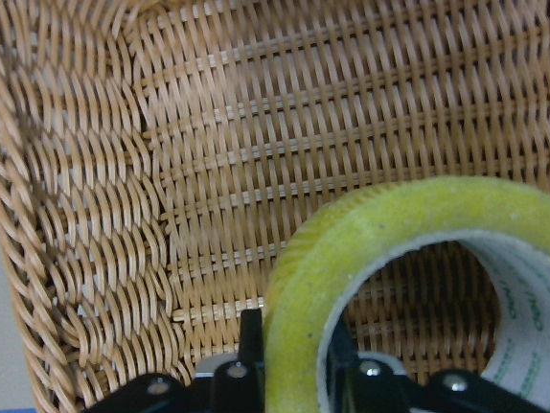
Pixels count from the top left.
Looking at this photo, what's the depth of the tape?
126 mm
The tape sits on which side of the fingers, left or right?
right
In the wrist-mounted camera's frame, is an up or a down shift needed to point at the tape?
up
